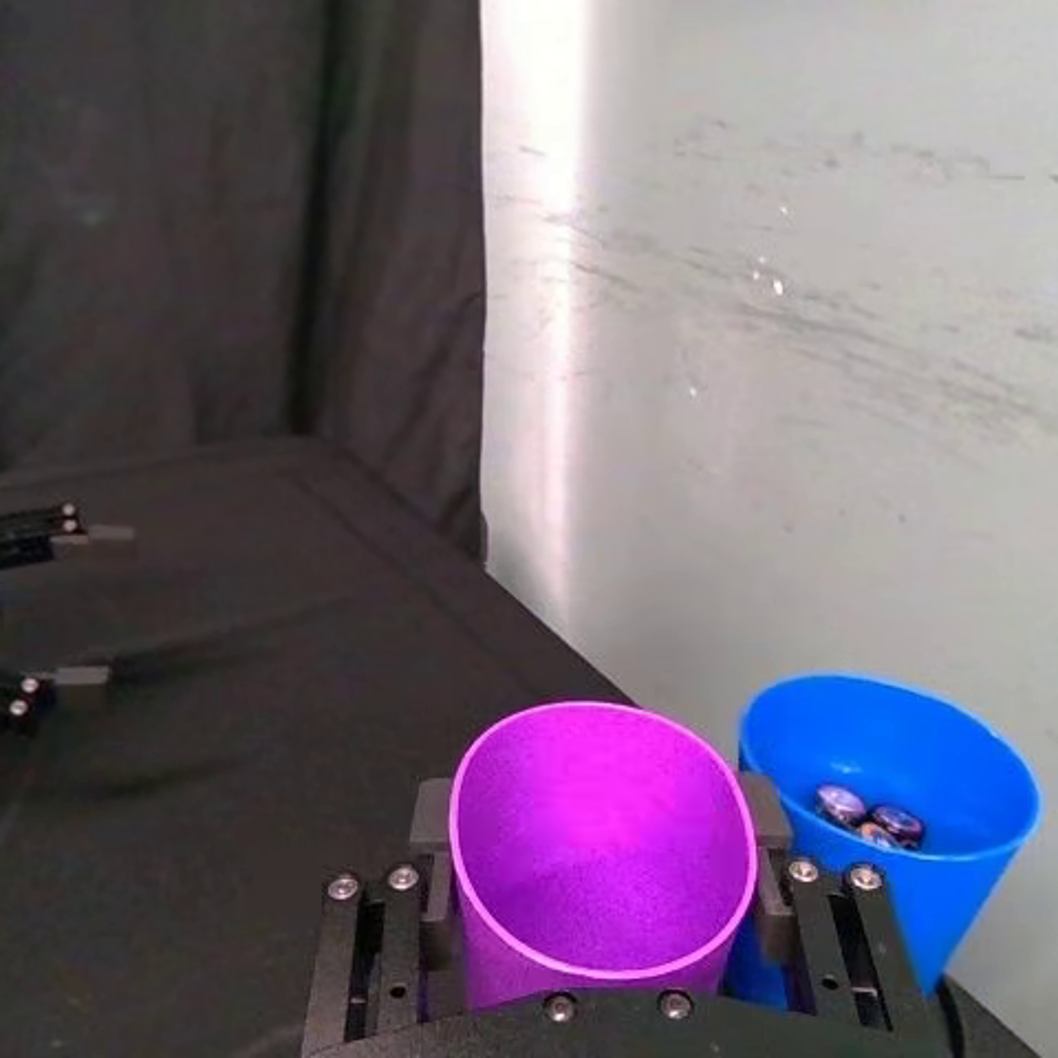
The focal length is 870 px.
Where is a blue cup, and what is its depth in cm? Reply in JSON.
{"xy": [893, 743], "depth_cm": 21.9}
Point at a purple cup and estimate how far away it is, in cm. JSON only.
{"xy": [605, 858], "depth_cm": 17.4}
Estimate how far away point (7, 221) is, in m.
0.671
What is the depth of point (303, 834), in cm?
39.4
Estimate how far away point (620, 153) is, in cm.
84.3
